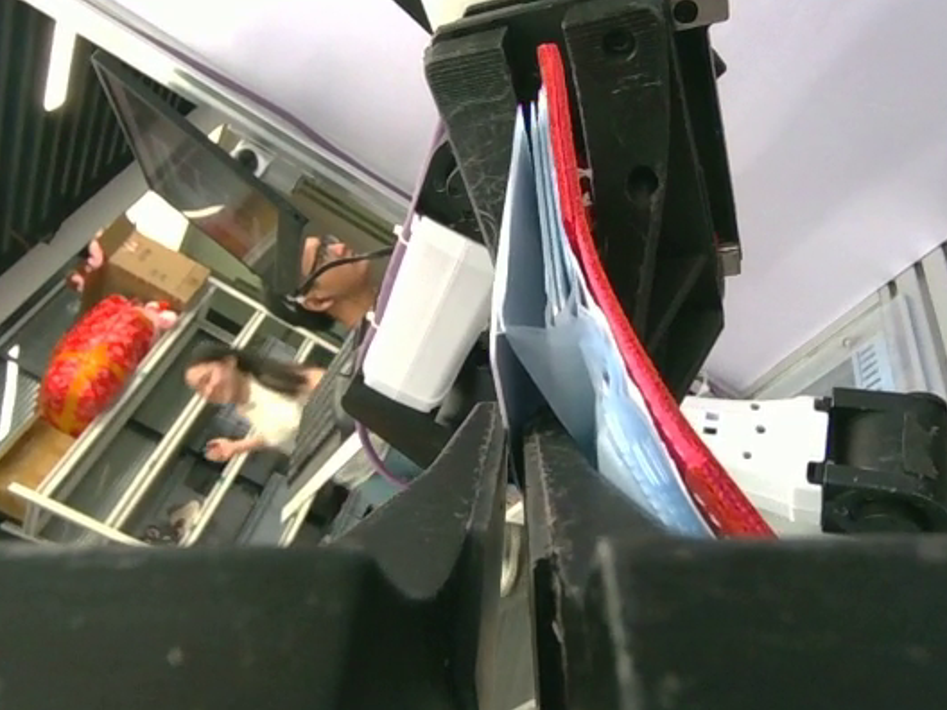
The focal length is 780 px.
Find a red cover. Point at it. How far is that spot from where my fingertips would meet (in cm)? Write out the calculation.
Where the fingertips would meet: at (511, 421), depth ≈ 14.9 cm
Red cover: at (106, 343), depth ≈ 366.0 cm
Ahead = object depth − fingertip depth = 366.0 − 14.9 = 351.1 cm
Right of the fingertips ≈ -199.0 cm
Down from the fingertips ≈ 6.0 cm
Straight-line distance = √(ahead² + right² + down²) = √(351.1² + (-199.0)² + 6.0²) = 403.6 cm
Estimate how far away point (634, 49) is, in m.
0.179
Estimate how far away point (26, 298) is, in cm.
396.1
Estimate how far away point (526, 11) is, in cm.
18.7
